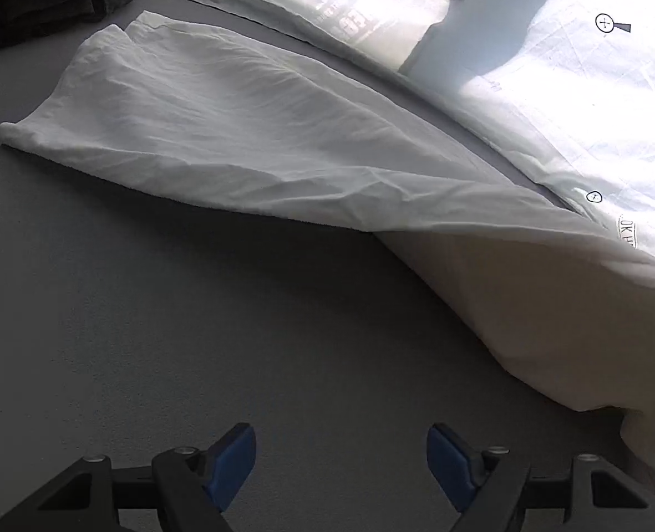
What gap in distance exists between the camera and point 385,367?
0.243 m

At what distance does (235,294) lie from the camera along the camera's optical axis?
9.03 inches

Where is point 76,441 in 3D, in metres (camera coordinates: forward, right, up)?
(0.148, -0.117, -0.075)

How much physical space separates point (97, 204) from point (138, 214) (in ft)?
0.097

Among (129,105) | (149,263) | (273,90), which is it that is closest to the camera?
(149,263)

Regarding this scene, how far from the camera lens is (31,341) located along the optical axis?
0.164 meters

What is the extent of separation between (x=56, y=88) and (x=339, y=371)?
321mm

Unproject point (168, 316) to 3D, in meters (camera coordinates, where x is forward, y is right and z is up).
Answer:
(0.204, -0.085, -0.025)

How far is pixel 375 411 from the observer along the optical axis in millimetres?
221

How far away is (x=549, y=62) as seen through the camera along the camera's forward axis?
0.436m

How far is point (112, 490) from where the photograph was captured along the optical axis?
0.072m

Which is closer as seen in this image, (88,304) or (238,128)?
(88,304)

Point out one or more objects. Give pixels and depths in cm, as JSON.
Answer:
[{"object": "white garment", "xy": [242, 114], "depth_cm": 31.6}]

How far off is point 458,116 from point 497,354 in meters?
0.384

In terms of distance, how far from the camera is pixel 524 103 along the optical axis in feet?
1.617

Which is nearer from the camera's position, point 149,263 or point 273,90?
point 149,263

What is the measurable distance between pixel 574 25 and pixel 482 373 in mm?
456

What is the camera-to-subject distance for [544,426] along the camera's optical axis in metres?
0.270
